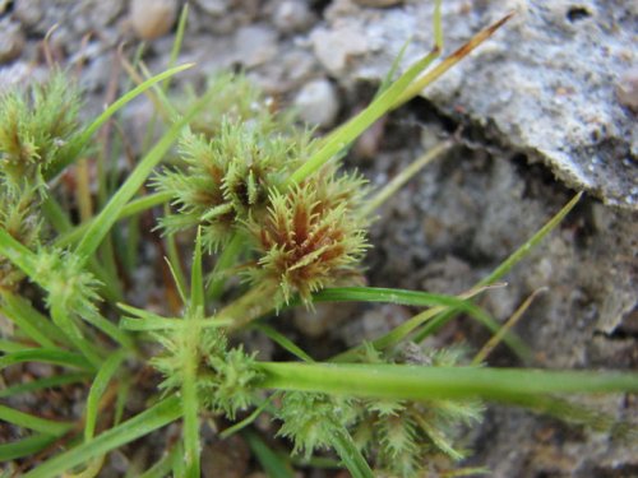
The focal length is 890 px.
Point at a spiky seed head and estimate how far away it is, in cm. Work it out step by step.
Pixel: (227, 179)
Endpoints: (161, 222), (309, 140)
Size in pixels = √((309 - 161)² + (222 - 140)²) = 169 px
True size ≈ 1.3 cm
Depth = focal length · true size / size in pixels = 890 · 1.3 / 169 = 6.8 cm
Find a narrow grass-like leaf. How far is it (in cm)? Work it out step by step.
Pixel: (415, 320)
Endpoints: (313, 297), (527, 348)
Size in pixels = √((527 - 313)² + (348 - 297)²) = 220 px
True size ≈ 1.7 cm
Depth = focal length · true size / size in pixels = 890 · 1.7 / 220 = 6.9 cm
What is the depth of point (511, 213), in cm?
8.2
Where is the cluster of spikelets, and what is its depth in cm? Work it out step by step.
Pixel: (264, 195)
Endpoints: (195, 121), (348, 282)
Size in pixels = √((348 - 195)² + (282 - 121)²) = 222 px
True size ≈ 1.7 cm
Depth = focal length · true size / size in pixels = 890 · 1.7 / 222 = 6.8 cm
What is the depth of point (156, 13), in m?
0.087
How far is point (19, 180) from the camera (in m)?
0.071
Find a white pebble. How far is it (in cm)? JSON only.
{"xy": [318, 103], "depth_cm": 8.6}
